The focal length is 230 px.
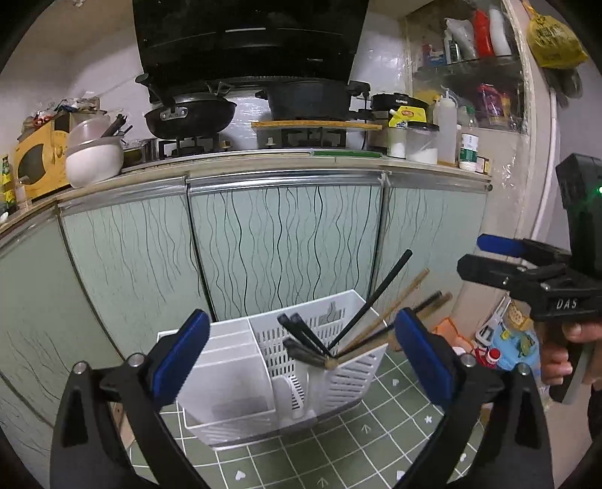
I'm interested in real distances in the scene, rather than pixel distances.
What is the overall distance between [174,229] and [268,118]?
2.287 ft

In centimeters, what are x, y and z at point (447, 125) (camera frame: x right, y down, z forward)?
(45.5, -38.7, 53.7)

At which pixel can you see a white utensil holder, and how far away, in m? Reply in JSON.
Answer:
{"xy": [349, 379], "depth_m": 0.232}

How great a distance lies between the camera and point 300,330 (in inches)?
6.24

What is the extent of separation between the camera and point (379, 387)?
0.33 metres

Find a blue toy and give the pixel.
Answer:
(507,338)

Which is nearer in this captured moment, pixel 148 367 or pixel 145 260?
pixel 148 367

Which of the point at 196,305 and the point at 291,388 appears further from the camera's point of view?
the point at 196,305

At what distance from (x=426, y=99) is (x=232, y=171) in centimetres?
99.9

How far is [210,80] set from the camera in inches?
28.84

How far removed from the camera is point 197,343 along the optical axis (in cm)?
9.4

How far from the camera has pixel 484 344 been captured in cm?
58.3

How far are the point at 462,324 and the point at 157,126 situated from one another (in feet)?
4.26

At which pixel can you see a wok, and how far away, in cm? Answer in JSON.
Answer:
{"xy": [188, 117], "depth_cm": 52.9}

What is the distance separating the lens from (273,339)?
0.27 metres

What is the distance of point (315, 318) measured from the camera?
27.9 cm

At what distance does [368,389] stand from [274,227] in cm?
38.5

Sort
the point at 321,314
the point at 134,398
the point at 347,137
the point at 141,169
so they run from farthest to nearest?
1. the point at 347,137
2. the point at 141,169
3. the point at 321,314
4. the point at 134,398

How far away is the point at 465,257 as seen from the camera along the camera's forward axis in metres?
0.13

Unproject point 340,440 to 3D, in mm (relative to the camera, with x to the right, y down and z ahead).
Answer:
(57, 274, 244)
